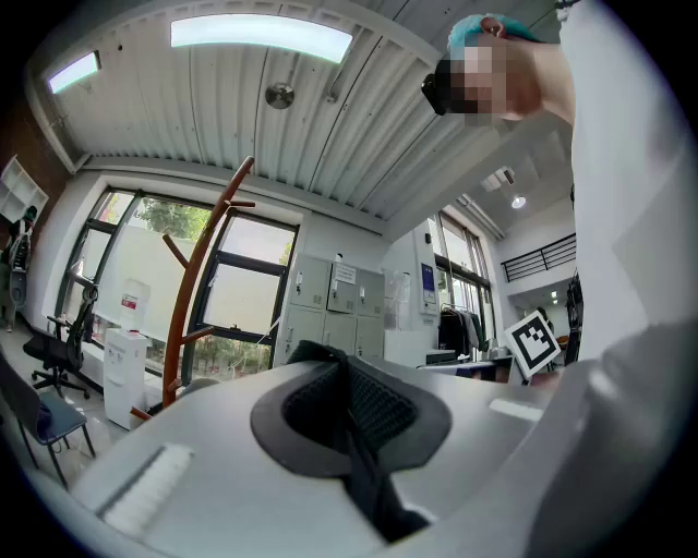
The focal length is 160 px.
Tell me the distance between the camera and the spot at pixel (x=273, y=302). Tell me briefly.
Around 1.83 m.
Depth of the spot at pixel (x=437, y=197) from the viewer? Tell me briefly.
Maybe 1.63 m.
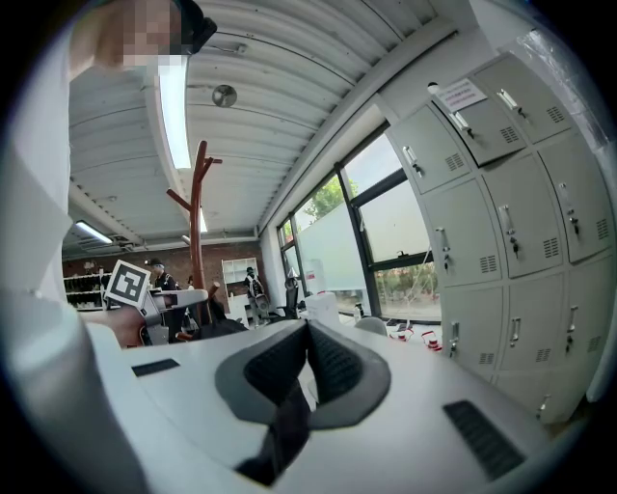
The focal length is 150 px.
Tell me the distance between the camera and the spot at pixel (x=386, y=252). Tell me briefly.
Around 1.52 m.
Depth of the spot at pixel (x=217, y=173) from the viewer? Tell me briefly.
Maybe 1.94 m.
